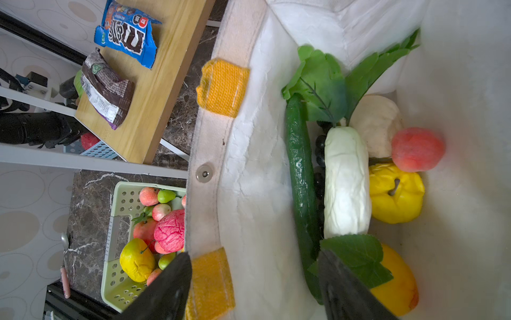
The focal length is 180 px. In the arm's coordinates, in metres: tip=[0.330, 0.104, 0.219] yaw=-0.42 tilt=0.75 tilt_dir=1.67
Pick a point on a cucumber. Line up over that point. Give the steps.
Cucumber: at (300, 180)
Where the gripper would land: (300, 221)
Offset right in the picture ~ 0.004 m
Offset up in the picture ~ 0.045 m
Picture right, in the arm's axes = (cos(yaw), sin(yaw)) = (cos(-0.42), sin(-0.42)) = (0.913, -0.408)
Picture up, in the arm's axes = (-sin(yaw), cos(yaw)) = (0.408, 0.913)
Move = offset right * picture right + offset up * picture up = 0.004 * (0.913, -0.408) + 0.045 * (0.408, 0.913) = (0.022, 0.039) m
Target = tip + move = (0.330, 0.104) + (0.022, 0.039) = (0.352, 0.143) m
Distance to move = sqrt(0.022**2 + 0.039**2) = 0.045 m
Lined up already (within 0.02 m)? 0.045 >= 0.02, so no
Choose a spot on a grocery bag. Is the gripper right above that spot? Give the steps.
Grocery bag: at (257, 166)
Where the gripper would land: (300, 221)
Offset right in the picture ~ -0.032 m
Offset up in the picture ~ 0.058 m
Picture right, in the arm's axes = (cos(yaw), sin(yaw)) = (cos(-0.42), sin(-0.42)) = (0.913, -0.408)
Picture up, in the arm's axes = (-sin(yaw), cos(yaw)) = (0.408, 0.913)
Move = offset right * picture right + offset up * picture up = -0.032 * (0.913, -0.408) + 0.058 * (0.408, 0.913) = (-0.006, 0.066) m
Target = tip + move = (0.330, 0.104) + (-0.006, 0.066) = (0.324, 0.170) m
Distance to move = sqrt((-0.006)**2 + 0.066**2) = 0.066 m
Lined up (within 0.02 m)? 0.066 >= 0.02, so no
